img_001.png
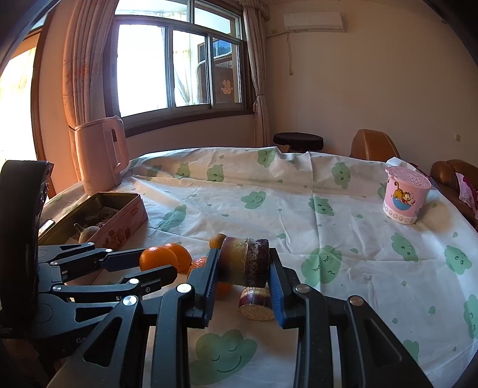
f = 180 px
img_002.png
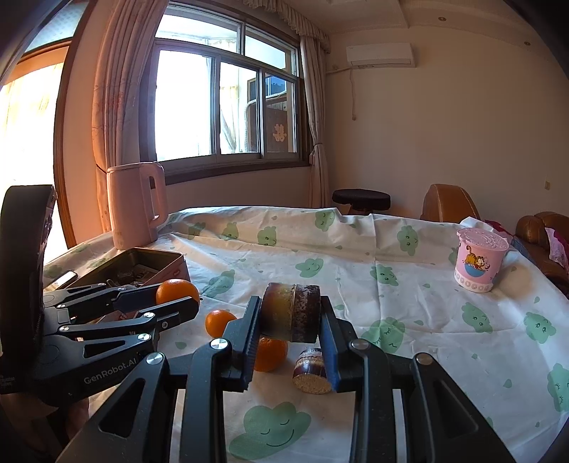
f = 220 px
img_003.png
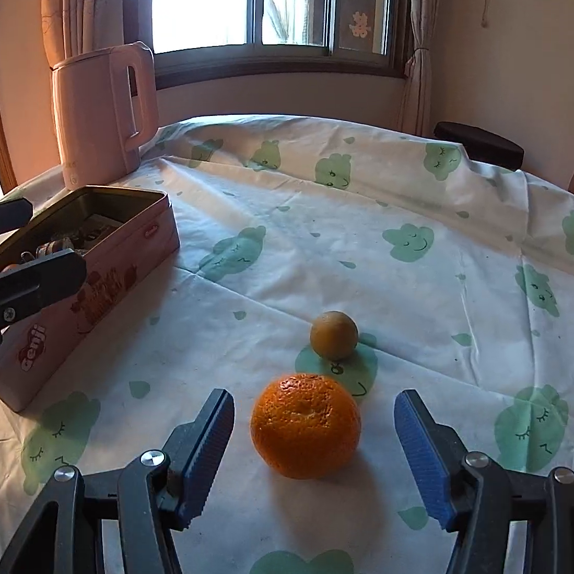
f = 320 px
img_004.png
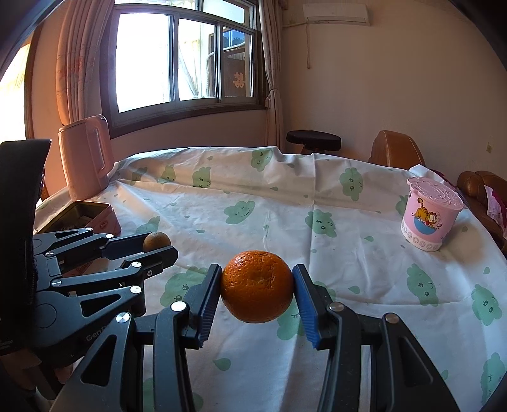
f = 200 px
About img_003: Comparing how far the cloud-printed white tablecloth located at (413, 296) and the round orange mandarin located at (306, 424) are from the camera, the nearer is the round orange mandarin.
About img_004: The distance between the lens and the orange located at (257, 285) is 0.099 m.
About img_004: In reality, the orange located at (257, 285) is 0.041 m wide.
